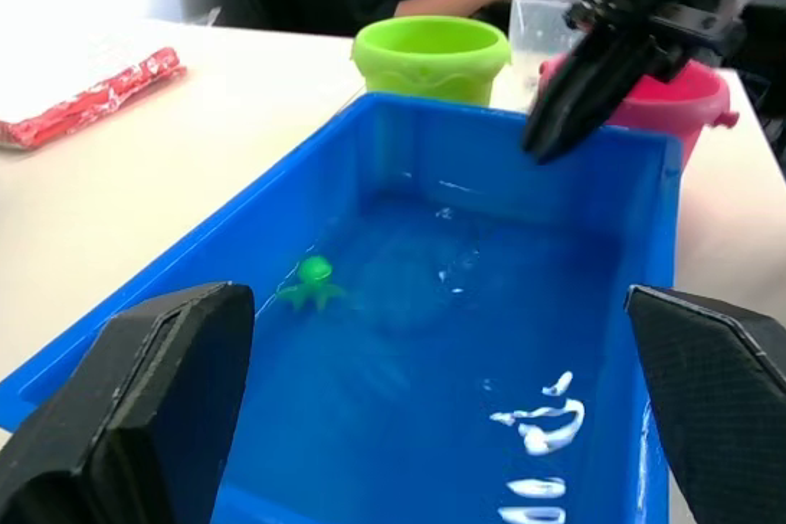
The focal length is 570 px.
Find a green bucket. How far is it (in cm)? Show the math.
Pixel: (444, 58)
Edge pixels: (355, 46), (503, 66)
Apparent span = sqrt((503 - 355)^2 + (66 - 46)^2) = 149 px
Physical span ≈ 10.3 cm
Distance = focal length * physical span / apparent span = 570 * 10.3 / 149 = 39.4 cm
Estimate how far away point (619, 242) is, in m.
0.331
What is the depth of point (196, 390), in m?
0.069
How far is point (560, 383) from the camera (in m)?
0.254
